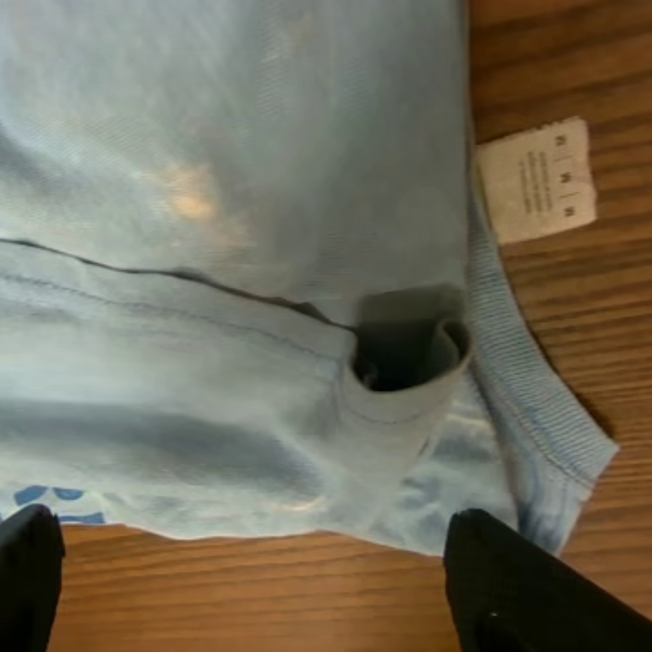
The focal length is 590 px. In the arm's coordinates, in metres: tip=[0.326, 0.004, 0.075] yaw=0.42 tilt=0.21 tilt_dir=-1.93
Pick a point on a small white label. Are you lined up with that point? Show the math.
Small white label: pixel (533, 163)
Spot straight below the gripper: (292, 315)
Gap right in the image ≈ 0.052 m
Gap up in the image ≈ 0.039 m
Image right, in the arm's axes = (cos(yaw), sin(yaw)) = (cos(0.42), sin(0.42)) = (0.913, 0.408)
Image up, in the arm's axes = (-sin(yaw), cos(yaw)) = (-0.408, 0.913)
Move = gap right * image right + gap up * image up = 0.052 * (0.913, 0.408) + 0.039 * (-0.408, 0.913) = (0.032, 0.057) m
Goal = tip + move = (0.326, 0.004) + (0.032, 0.057) = (0.358, 0.061) m
Distance to move = sqrt(0.032^2 + 0.057^2) = 0.065 m
Lined up (within 0.02 m)? 0.065 >= 0.02, so no
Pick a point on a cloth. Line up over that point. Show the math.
Cloth: pixel (89, 270)
Spot straight below the gripper: (292, 315)
Gap right in the image ≈ -0.054 m
Gap up in the image ≈ 0.008 m
Image right, in the arm's axes = (cos(yaw), sin(yaw)) = (cos(0.42), sin(0.42)) = (0.913, 0.408)
Image up, in the arm's axes = (-sin(yaw), cos(yaw)) = (-0.408, 0.913)
Move = gap right * image right + gap up * image up = -0.054 * (0.913, 0.408) + 0.008 * (-0.408, 0.913) = (-0.053, -0.015) m
Goal = tip + move = (0.326, 0.004) + (-0.053, -0.015) = (0.273, -0.011) m
Distance to move = sqrt((-0.053)^2 + (-0.015)^2) = 0.055 m
Lined up already (within 0.02 m)? 0.055 >= 0.02, so no
